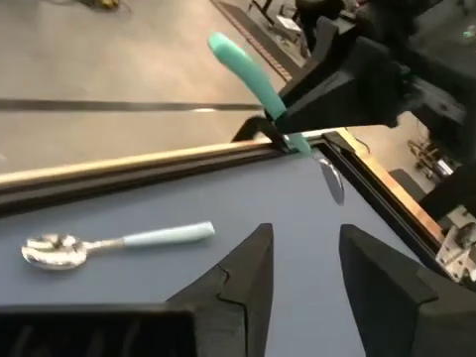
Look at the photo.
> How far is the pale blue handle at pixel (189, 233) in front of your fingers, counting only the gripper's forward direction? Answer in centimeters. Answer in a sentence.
Only counting the approach direction, the pale blue handle at pixel (189, 233) is forward of the fingertip plane by 18.4 cm.
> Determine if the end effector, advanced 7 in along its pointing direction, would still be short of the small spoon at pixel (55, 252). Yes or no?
no
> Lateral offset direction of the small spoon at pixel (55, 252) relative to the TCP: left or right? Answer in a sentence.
Measured against the claw, the small spoon at pixel (55, 252) lies left.
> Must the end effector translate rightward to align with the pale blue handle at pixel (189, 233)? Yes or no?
no
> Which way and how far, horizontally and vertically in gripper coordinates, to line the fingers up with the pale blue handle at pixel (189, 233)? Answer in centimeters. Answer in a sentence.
The in-plane displacement from the gripper axis to the pale blue handle at pixel (189, 233) amounts to 9.9 cm to the left and 10.1 cm down.
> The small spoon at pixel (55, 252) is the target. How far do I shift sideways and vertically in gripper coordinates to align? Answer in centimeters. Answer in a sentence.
The sideways and vertical offset from the gripper's axis to the small spoon at pixel (55, 252) is 17.9 cm to the left and 7.6 cm down.
